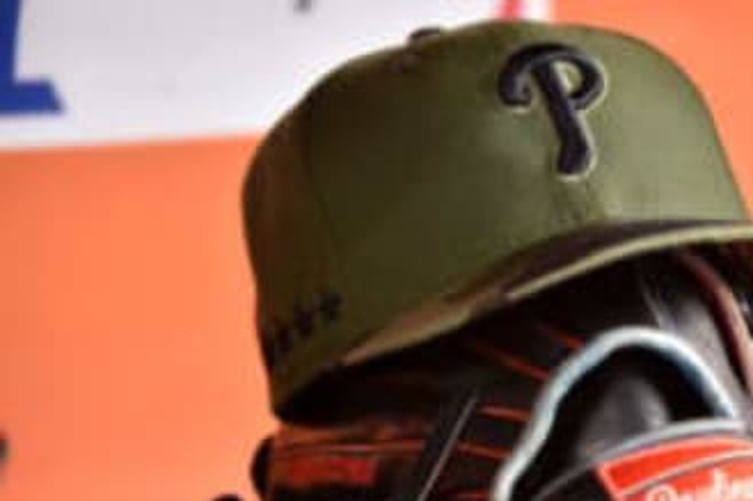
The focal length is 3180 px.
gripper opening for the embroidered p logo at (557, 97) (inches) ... 2.0
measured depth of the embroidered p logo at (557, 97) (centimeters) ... 120.7
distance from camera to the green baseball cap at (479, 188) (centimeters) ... 119.4
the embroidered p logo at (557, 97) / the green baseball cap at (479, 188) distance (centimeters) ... 4.8
